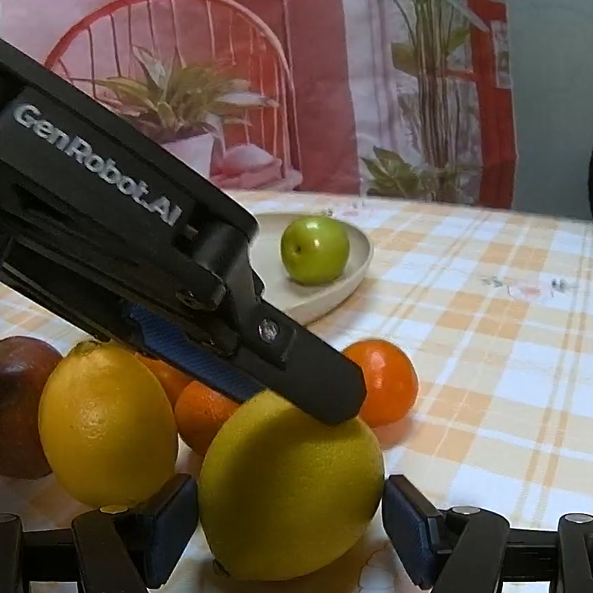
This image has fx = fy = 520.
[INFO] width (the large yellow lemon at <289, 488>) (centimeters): 4.7
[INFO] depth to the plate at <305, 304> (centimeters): 27.6
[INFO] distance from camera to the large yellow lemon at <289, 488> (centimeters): 12.4
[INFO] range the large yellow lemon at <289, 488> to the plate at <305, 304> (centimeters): 16.5
